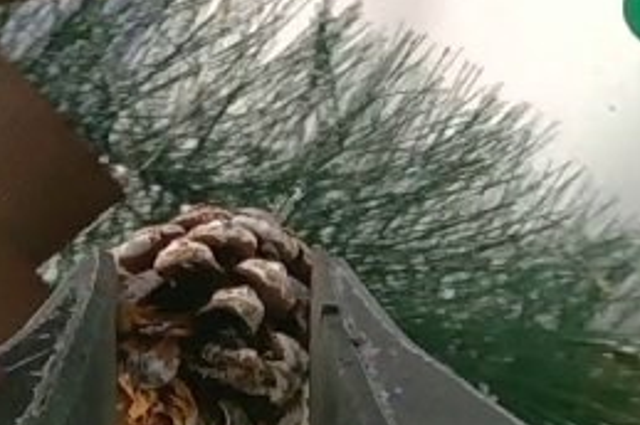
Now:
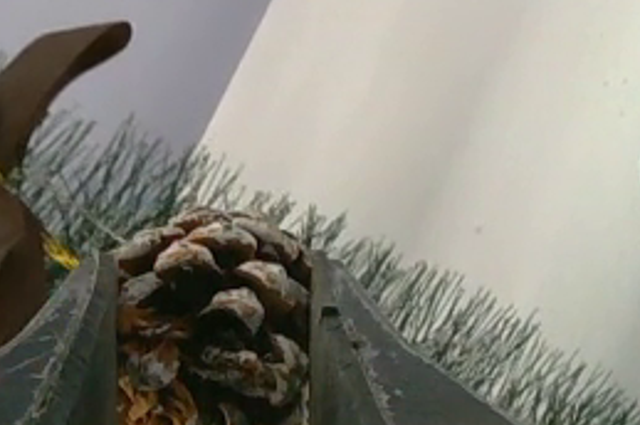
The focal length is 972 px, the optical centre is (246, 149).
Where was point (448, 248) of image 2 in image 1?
hidden
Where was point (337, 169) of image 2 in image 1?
hidden
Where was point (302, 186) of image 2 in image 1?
hidden
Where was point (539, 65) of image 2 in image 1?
out of view
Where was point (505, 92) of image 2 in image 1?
out of view
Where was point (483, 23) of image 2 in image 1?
out of view
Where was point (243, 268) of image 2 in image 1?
on the gripper
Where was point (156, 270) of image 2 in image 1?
on the gripper
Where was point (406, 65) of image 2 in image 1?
out of view
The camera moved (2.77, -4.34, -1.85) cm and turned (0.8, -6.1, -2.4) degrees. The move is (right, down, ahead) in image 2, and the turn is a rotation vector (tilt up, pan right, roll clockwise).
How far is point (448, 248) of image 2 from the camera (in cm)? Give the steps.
Same point in image 1: hidden, so can't triangulate
Depth by eye ≈ 46.9 cm
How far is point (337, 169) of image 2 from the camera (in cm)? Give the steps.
Same point in image 1: hidden, so can't triangulate
Depth by eye ≈ 56.7 cm
